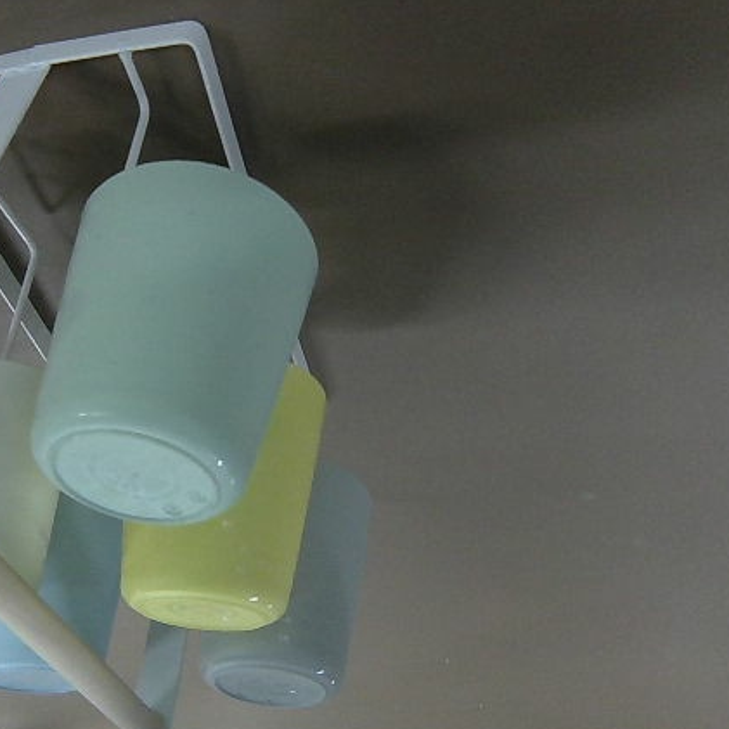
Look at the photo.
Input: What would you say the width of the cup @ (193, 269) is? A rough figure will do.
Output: approximately 6 cm
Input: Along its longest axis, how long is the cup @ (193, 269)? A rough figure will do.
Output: approximately 10 cm
